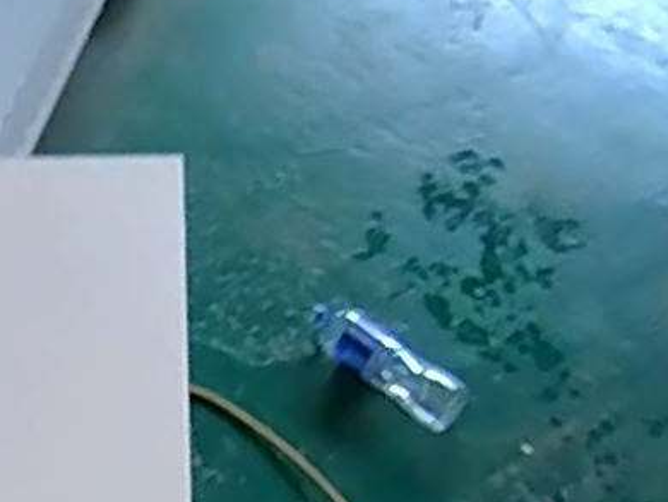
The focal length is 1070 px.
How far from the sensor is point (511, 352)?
1.886 meters

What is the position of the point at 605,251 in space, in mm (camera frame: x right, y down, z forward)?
(515, -1, 2098)

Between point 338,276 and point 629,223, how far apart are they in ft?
2.031

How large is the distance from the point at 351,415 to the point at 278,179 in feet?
1.747

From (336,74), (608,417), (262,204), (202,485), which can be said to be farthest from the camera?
(336,74)

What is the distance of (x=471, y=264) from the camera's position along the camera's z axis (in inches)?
78.23

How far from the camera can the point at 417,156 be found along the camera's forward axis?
7.175ft

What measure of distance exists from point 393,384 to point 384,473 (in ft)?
0.463

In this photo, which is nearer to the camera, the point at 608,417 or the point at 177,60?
the point at 608,417

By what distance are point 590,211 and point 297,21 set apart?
0.789 m

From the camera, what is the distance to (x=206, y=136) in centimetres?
206.8

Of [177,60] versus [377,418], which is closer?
[377,418]

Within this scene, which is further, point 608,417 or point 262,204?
point 262,204

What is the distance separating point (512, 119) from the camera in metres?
2.246

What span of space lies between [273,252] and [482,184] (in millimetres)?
459

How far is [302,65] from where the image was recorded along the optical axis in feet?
7.618

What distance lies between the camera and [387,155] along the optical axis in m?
2.181

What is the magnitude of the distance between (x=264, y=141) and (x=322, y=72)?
27.6cm

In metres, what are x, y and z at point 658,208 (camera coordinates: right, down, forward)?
(0.643, -0.087, 2.194)

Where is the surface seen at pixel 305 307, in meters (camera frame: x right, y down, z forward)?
(-0.051, 0.100, 1.910)

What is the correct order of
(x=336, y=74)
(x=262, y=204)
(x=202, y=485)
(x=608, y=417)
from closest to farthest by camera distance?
(x=202, y=485)
(x=608, y=417)
(x=262, y=204)
(x=336, y=74)

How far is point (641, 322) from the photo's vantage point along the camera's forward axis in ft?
6.482

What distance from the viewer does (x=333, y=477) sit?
1.711 metres
